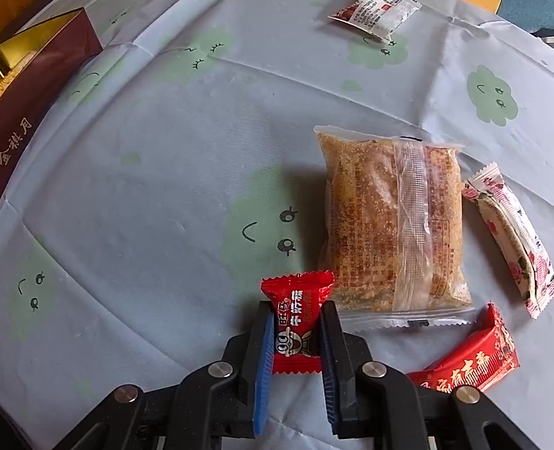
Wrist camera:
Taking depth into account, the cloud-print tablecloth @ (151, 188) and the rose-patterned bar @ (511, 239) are 18.8 centimeters apart.
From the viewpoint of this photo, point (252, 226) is 14.5 centimeters away.
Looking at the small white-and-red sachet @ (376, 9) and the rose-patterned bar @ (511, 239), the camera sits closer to the rose-patterned bar.
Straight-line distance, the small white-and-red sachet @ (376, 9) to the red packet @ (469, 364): 25.1 centimeters.
